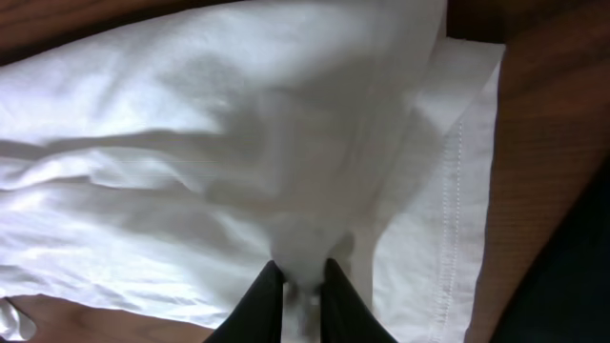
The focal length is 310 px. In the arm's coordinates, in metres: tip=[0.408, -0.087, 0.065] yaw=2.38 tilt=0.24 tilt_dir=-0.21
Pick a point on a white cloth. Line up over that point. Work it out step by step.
White cloth: at (238, 134)
Where the gripper would land: (330, 171)
Offset right in the picture: about -0.043 m
Offset up in the picture: about 0.017 m
Picture right, in the arm's axes = (cos(yaw), sin(yaw)) = (cos(2.38), sin(2.38)) = (-0.724, 0.690)
Picture up, in the arm's axes = (-sin(yaw), cos(yaw)) = (-0.690, -0.724)
Move = offset right * picture right + offset up * picture up = -0.043 * (-0.724, 0.690) + 0.017 * (-0.690, -0.724) = (0.019, -0.042) m
Target = tip + move = (0.408, -0.087) + (0.019, -0.042) = (0.427, -0.129) m
Length of the move = sqrt(0.019^2 + (-0.042)^2) = 0.046 m
Lined up before moving (within 0.02 m)? 0.046 >= 0.02, so no
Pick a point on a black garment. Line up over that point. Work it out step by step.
Black garment: at (558, 310)
Where the gripper would land: (330, 171)
Offset right in the picture: about 0.130 m
Offset up in the picture: about -0.074 m
Picture right, in the arm's axes = (cos(yaw), sin(yaw)) = (cos(2.38), sin(2.38)) = (-0.724, 0.690)
Picture up, in the arm's axes = (-sin(yaw), cos(yaw)) = (-0.690, -0.724)
Move = offset right * picture right + offset up * picture up = 0.130 * (-0.724, 0.690) + (-0.074) * (-0.690, -0.724) = (-0.043, 0.143) m
Target = tip + move = (0.408, -0.087) + (-0.043, 0.143) = (0.365, 0.056) m
Length of the move = sqrt((-0.043)^2 + 0.143^2) = 0.149 m
Lined up before moving (within 0.02 m)? 0.149 >= 0.02, so no
